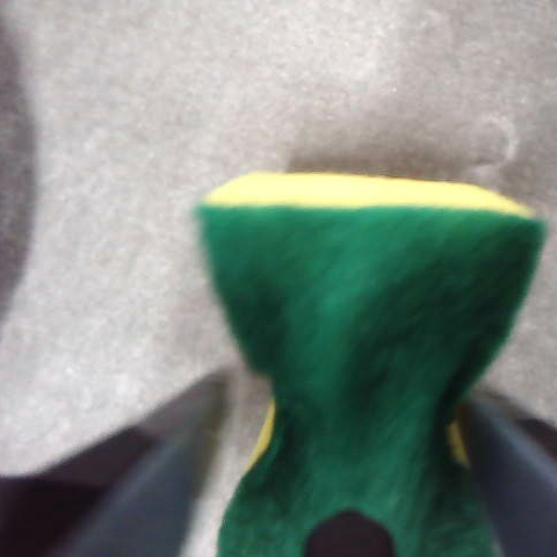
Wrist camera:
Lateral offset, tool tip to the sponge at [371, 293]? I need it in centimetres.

Just about 0.6 cm right.

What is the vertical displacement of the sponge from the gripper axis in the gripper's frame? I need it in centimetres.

It's 3.0 cm up.

